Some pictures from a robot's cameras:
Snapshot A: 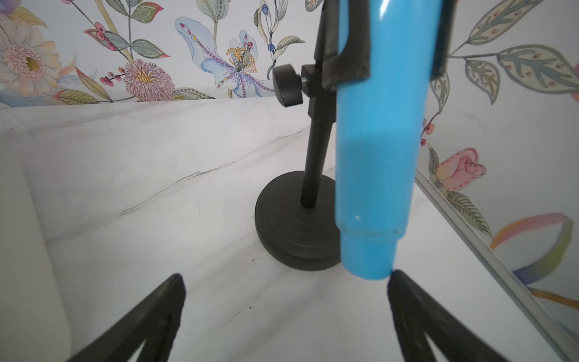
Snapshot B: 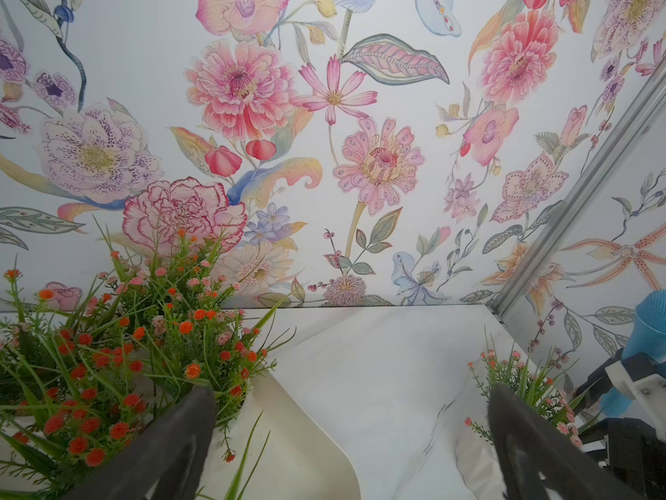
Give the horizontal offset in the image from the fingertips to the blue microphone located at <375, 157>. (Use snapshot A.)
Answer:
It's 1.4 inches to the right.
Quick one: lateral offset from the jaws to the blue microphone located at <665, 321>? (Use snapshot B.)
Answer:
It's 13.9 inches to the right.
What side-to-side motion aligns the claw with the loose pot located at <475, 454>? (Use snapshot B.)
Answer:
Just about 6.5 inches to the right.
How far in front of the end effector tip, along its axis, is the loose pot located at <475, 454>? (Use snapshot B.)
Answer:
I'd say 6.1 inches.
